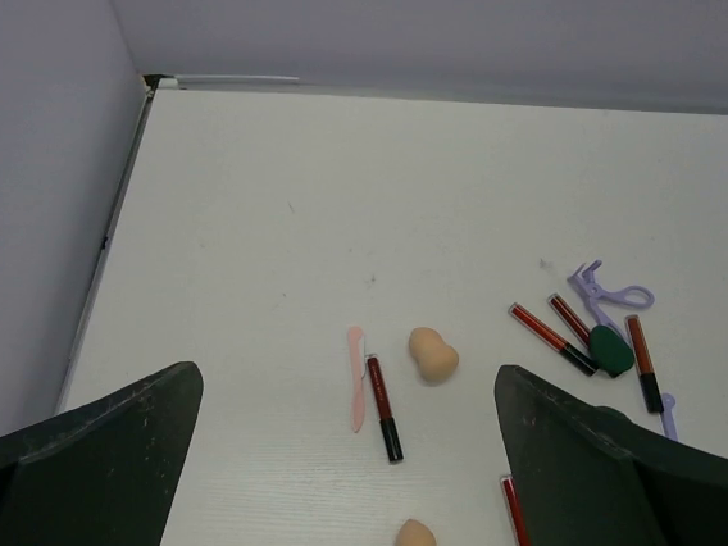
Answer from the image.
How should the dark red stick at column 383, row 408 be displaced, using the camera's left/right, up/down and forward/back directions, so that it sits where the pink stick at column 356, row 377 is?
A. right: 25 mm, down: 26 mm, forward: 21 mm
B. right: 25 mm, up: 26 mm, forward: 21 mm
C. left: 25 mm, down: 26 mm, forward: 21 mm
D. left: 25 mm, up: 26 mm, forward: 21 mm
D
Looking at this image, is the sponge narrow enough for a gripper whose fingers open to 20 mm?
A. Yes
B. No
B
